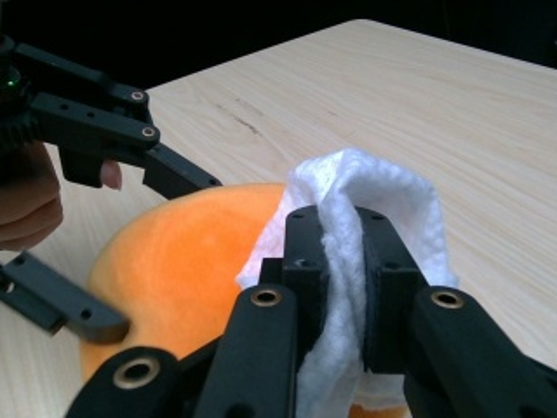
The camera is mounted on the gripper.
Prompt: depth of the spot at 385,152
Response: around 0.342 meters

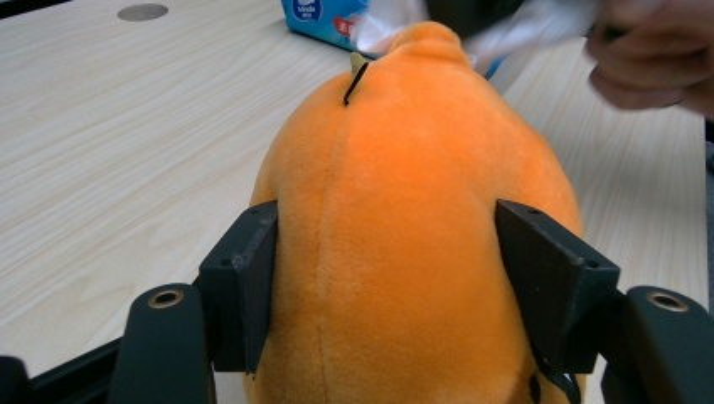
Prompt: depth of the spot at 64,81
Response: around 0.289 meters

